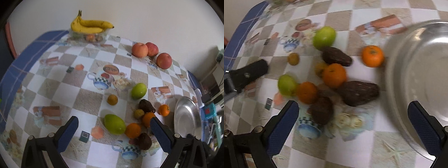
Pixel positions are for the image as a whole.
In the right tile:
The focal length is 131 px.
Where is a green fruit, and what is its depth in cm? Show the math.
Position in the image: (324, 38)
Edges: (318, 50), (329, 26)
Span in the image = √((329 − 318)² + (50 − 26)²) = 26 px
Real span ≈ 4.9 cm
Distance = focal length × real span ÷ span in the image = 131 × 4.9 ÷ 26 = 24.7 cm
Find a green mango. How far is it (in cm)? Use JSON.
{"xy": [287, 85], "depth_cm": 20.2}
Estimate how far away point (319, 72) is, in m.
0.216
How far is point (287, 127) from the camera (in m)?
0.082
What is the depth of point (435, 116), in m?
0.153
